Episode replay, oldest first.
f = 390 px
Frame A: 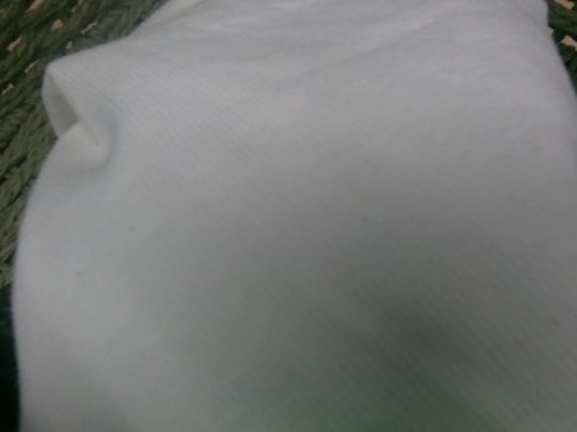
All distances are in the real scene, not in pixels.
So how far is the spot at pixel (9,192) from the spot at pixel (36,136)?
2.1cm.

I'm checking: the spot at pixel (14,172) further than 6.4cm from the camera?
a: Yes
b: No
a: Yes

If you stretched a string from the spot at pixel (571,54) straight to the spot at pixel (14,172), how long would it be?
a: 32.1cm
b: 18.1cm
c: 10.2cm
b: 18.1cm

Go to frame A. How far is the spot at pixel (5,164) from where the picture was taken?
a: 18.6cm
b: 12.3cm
b: 12.3cm

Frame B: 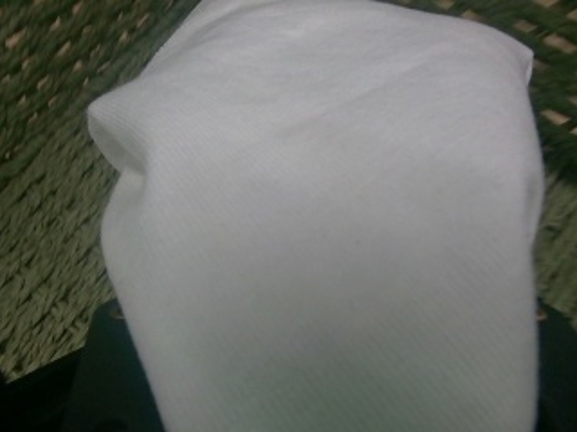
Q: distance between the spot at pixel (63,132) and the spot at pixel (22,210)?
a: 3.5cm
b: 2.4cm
a: 3.5cm

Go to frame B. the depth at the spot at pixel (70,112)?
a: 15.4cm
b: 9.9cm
a: 15.4cm

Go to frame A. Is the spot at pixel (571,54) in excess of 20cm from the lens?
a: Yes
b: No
b: No

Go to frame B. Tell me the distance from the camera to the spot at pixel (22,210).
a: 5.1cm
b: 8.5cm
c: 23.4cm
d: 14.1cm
d: 14.1cm

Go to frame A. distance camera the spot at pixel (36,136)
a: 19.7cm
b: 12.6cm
b: 12.6cm

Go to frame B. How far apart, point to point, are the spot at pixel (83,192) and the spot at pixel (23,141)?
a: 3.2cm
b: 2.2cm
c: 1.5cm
a: 3.2cm

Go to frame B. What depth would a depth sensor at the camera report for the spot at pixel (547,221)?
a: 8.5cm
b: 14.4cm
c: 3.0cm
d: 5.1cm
b: 14.4cm

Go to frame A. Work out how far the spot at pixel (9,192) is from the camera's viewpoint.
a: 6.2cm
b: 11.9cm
b: 11.9cm

